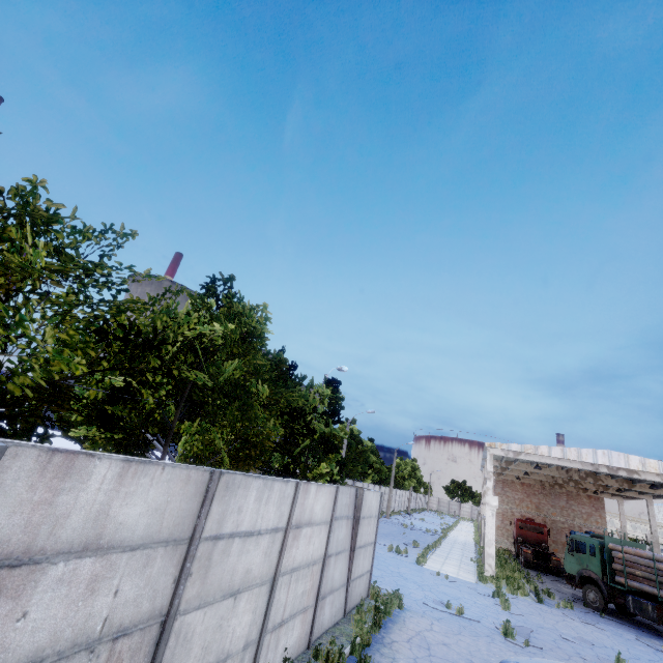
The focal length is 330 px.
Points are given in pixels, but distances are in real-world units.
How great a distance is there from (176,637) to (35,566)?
254cm

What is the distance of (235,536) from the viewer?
5508 millimetres

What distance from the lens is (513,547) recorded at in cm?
3694

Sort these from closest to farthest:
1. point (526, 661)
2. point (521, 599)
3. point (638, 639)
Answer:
point (526, 661) → point (638, 639) → point (521, 599)

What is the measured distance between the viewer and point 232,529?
5430mm

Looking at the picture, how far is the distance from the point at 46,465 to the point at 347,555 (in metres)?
10.5

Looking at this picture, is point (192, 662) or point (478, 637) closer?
point (192, 662)

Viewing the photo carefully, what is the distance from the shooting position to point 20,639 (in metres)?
2.96

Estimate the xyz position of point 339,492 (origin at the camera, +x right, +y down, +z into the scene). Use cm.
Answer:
(25, 508, 1046)

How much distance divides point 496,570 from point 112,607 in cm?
2754

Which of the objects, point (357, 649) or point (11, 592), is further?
point (357, 649)

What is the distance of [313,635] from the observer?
838 cm

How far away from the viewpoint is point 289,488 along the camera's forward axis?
7.02m

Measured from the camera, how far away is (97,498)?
11.6ft

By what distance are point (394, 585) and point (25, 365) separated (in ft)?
54.5

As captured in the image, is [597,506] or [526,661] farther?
[597,506]

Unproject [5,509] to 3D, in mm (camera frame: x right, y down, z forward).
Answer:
(-2789, 1521, 2838)

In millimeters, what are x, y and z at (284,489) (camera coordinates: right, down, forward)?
(-972, 3258, 6836)

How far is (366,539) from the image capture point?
1242 cm

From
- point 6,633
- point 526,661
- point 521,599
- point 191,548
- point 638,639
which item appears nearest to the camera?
point 6,633

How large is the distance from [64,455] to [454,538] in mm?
46251

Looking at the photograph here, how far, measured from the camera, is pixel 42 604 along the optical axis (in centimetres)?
311

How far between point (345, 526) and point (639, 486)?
27.7 meters
